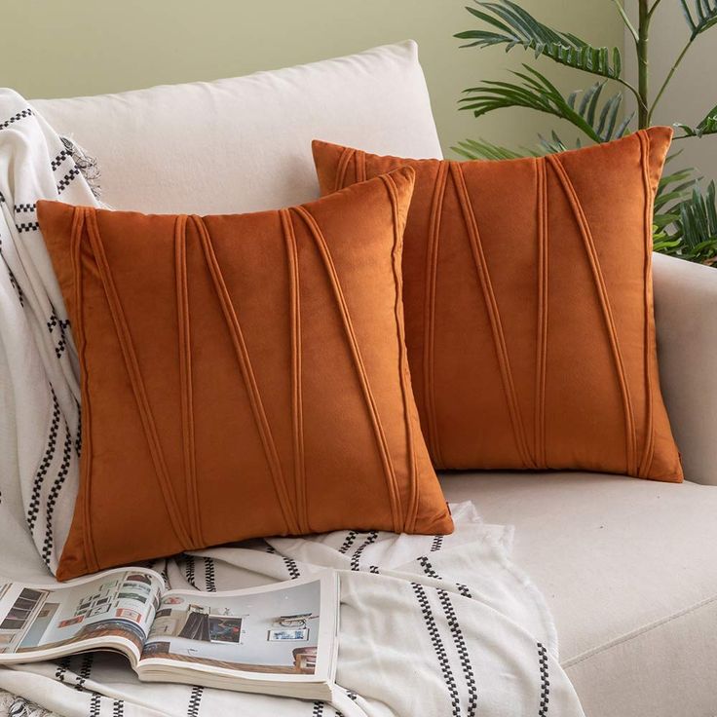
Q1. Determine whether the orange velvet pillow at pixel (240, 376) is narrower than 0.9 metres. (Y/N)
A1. Y.

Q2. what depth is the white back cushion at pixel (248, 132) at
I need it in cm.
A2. 196 centimetres.

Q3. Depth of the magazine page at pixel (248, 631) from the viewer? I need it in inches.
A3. 63 inches.

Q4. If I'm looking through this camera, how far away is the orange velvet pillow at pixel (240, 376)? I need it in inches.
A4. 67 inches.

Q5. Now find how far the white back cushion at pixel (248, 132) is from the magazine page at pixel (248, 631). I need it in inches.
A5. 28 inches.

